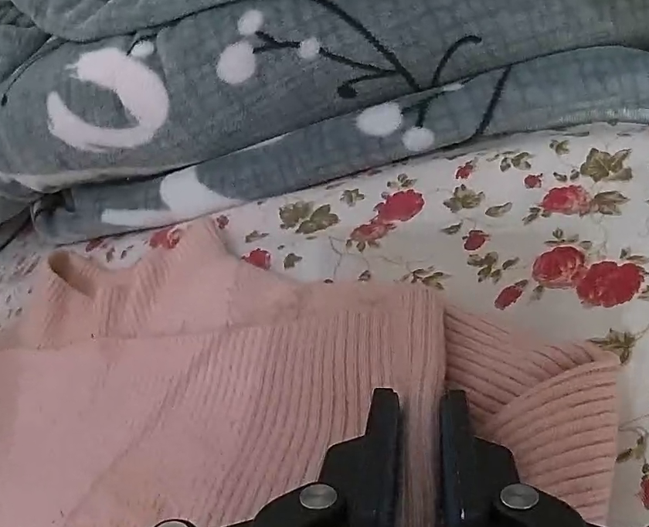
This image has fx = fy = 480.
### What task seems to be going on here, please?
Folding clothing

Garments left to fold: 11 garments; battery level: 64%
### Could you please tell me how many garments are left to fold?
11 garments

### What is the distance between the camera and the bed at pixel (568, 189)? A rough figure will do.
175 mm

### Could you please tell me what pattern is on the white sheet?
Red roses with green leaves

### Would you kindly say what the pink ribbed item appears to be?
A knitted sweater

